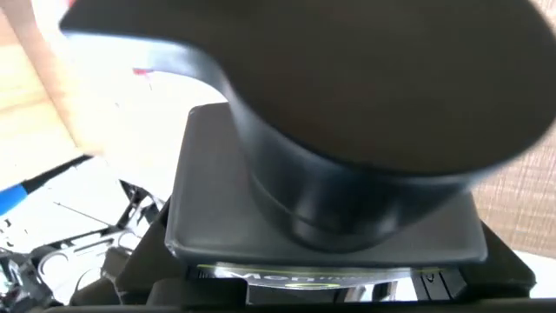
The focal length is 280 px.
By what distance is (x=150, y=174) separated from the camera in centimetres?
39.6

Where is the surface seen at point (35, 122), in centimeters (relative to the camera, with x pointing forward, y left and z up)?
(56.5, 48.6, 6.6)

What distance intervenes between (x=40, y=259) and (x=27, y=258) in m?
0.03

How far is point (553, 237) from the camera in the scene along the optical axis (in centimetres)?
24.3

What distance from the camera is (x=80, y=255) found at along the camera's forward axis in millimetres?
826

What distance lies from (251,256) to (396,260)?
3.3cm

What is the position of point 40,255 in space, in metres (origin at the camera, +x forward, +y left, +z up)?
(0.759, 0.639, -0.271)

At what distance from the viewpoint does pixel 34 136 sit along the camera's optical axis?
0.57 metres

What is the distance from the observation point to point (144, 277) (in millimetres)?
71

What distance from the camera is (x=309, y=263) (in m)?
0.06

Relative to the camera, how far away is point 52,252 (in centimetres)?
77.9

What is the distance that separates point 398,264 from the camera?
0.06 metres

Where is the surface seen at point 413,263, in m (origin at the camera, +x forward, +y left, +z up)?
(0.065, -0.032, -0.025)

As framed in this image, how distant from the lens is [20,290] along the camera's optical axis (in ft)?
2.33

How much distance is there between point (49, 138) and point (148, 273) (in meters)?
0.69
